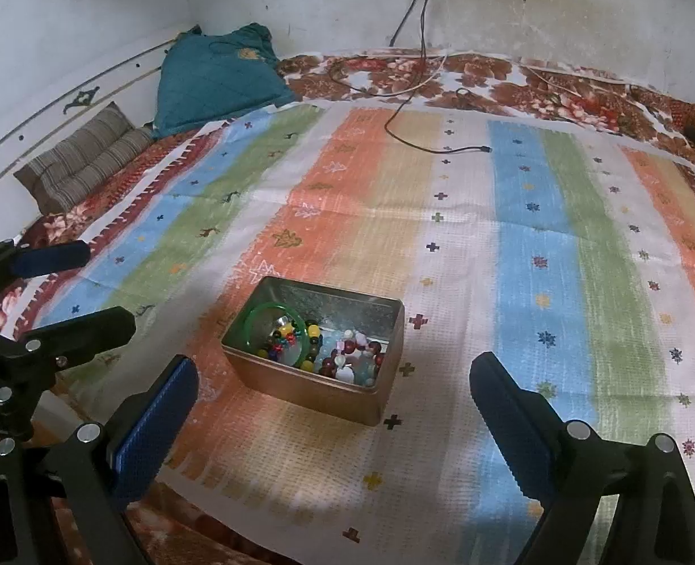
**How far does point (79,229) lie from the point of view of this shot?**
54.6 cm.

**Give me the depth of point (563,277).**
36.7 cm.

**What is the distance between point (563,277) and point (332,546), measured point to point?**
37.4 cm.

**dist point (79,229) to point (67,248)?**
52.9 cm.

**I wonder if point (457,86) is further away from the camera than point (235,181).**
Yes.

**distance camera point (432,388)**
30.1 cm.

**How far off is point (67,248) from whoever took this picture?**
16.9 cm.

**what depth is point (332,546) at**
19.6 cm.

